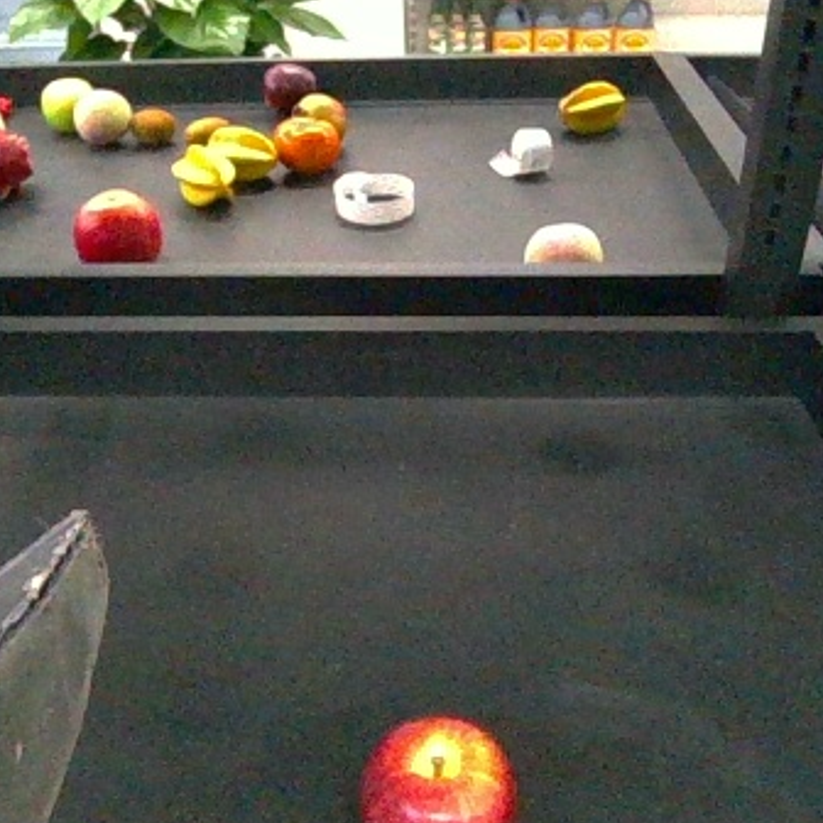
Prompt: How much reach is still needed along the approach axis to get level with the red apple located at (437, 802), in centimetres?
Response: about 20.6 centimetres

